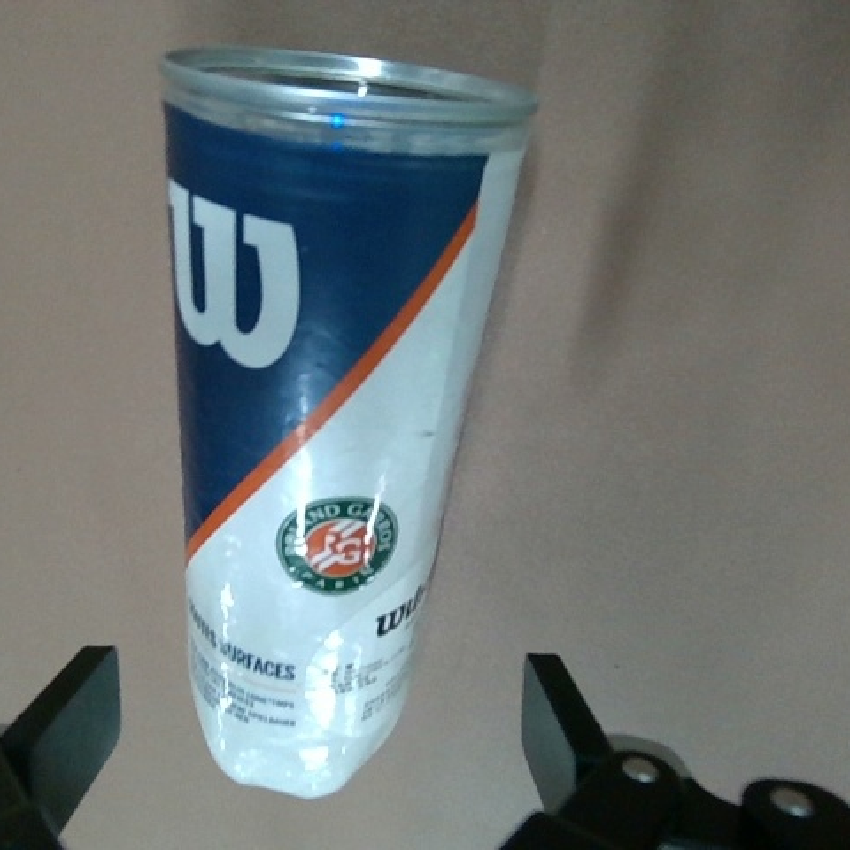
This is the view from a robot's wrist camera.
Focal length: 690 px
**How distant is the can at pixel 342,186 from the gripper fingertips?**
Looks like 5 in.

